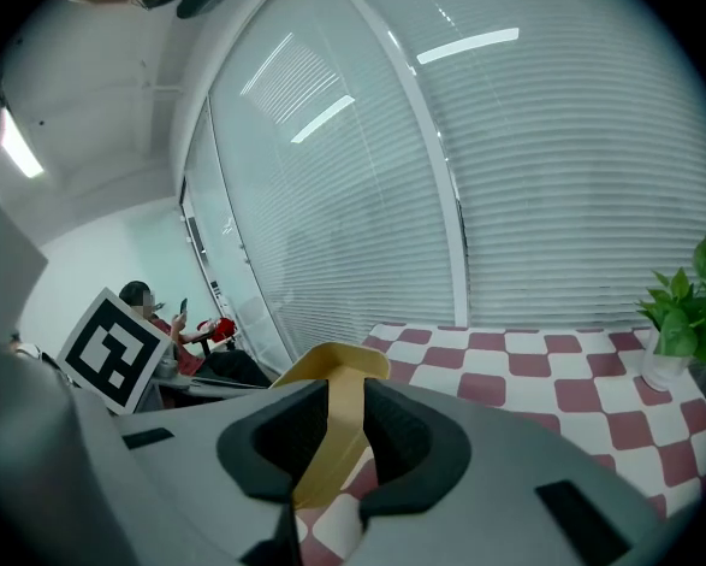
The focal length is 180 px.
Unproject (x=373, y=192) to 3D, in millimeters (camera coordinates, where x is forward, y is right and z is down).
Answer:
(472, 57, -251)

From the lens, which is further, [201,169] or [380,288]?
[201,169]

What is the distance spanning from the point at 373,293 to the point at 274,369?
61.13 inches

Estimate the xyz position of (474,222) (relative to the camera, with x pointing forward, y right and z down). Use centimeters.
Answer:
(36.0, 27.6, -13.9)

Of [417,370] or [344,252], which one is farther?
[344,252]

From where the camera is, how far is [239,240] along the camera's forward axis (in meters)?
1.012

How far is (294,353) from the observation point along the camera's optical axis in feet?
3.800

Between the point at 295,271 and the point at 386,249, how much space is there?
464mm

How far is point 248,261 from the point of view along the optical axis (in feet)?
3.435

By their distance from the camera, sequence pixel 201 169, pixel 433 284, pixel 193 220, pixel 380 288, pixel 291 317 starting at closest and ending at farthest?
pixel 433 284 → pixel 380 288 → pixel 291 317 → pixel 201 169 → pixel 193 220

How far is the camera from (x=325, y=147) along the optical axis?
495 mm

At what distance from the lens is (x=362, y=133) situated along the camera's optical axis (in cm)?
41.7

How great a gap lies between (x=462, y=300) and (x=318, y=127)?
2.185 feet

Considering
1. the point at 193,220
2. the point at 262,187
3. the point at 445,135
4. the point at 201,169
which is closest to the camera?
the point at 445,135

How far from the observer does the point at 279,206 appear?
0.711 m

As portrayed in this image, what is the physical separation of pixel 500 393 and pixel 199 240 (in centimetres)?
335.6

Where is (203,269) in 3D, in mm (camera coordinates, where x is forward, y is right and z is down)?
(2271, -2243, -223)

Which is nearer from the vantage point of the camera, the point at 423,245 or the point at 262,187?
the point at 423,245

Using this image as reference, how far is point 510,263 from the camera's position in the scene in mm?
338

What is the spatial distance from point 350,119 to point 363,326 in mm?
683

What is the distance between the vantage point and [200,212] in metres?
1.409

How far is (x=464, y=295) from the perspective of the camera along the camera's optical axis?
40.1 centimetres

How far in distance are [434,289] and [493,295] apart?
15.1 cm
